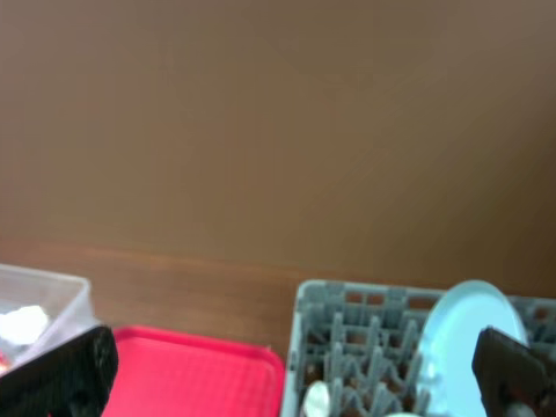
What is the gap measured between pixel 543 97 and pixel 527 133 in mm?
55

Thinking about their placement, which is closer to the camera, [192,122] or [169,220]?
[192,122]

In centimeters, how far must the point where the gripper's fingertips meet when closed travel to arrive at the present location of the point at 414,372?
47.4

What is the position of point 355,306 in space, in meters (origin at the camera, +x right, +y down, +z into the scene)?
(0.122, 0.154, 0.586)

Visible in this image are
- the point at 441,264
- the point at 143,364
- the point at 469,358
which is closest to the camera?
the point at 469,358

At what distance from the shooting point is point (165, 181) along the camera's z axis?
27.75 inches

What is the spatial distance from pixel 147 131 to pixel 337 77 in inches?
13.26

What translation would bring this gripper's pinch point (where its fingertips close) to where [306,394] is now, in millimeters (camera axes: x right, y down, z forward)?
(35, 222, 420)

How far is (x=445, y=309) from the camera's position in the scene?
50.8 cm

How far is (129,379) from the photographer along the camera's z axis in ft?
1.802

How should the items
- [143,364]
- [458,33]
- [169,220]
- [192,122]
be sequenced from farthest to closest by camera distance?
[169,220] → [192,122] → [143,364] → [458,33]

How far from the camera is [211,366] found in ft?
1.851

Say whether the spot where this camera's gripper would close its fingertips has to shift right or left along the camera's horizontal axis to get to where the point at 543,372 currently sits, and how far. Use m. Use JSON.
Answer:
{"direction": "right", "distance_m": 0.046}

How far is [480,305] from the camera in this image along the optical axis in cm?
45.9

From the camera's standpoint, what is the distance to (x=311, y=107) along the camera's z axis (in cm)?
58.6

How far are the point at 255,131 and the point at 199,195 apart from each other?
17.0 cm

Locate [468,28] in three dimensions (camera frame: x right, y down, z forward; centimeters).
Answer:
(26.0, -24.5, 49.5)

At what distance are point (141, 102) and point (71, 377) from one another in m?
0.622

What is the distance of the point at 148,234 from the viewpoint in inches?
30.66

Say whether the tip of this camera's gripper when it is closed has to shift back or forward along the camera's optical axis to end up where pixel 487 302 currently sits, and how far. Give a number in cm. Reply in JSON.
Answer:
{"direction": "forward", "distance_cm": 35.3}

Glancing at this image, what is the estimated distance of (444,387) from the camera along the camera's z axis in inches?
18.71

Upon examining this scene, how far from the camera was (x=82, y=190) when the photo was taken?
0.752 metres

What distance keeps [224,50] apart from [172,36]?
0.269 ft

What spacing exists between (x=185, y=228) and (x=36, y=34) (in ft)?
1.320

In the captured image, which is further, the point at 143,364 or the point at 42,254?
the point at 42,254

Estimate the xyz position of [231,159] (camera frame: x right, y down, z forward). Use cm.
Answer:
(-8.0, -8.6, 65.7)
